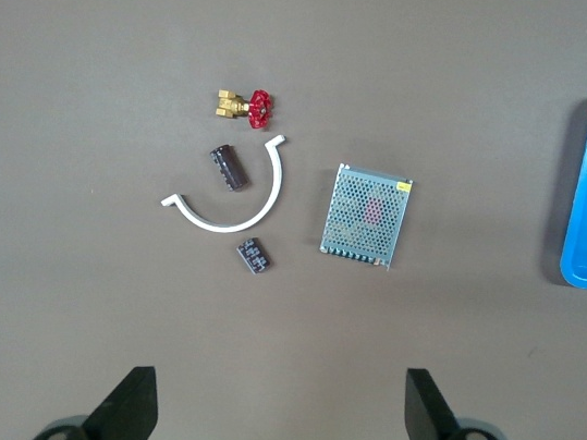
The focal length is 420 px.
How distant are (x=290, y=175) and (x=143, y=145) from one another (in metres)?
0.220

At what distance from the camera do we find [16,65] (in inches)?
24.62

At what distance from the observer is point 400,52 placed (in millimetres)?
573

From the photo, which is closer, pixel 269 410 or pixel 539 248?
pixel 539 248

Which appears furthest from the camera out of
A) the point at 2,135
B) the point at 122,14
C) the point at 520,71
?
the point at 2,135

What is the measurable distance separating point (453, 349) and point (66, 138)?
25.90 inches

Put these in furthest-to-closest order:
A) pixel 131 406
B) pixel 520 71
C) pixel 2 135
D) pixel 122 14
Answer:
1. pixel 2 135
2. pixel 122 14
3. pixel 520 71
4. pixel 131 406

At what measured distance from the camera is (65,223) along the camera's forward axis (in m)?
0.654

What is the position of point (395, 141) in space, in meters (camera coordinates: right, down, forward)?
(0.144, -0.110, 0.590)

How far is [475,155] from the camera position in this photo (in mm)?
582

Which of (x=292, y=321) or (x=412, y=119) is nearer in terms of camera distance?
(x=412, y=119)

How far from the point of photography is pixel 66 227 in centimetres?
65.5

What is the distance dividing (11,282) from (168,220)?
0.922 ft

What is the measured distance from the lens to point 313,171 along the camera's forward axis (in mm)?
607

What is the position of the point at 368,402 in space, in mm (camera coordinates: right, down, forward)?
(118, 287, 650)

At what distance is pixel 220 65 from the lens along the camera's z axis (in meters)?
0.598

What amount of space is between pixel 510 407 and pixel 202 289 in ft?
1.674

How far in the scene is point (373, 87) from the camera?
1.913 ft

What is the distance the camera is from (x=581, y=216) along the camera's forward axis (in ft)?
1.799

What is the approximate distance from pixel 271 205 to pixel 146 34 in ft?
0.972

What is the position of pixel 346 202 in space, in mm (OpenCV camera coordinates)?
(74, -24, 581)

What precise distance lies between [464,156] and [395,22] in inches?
8.04
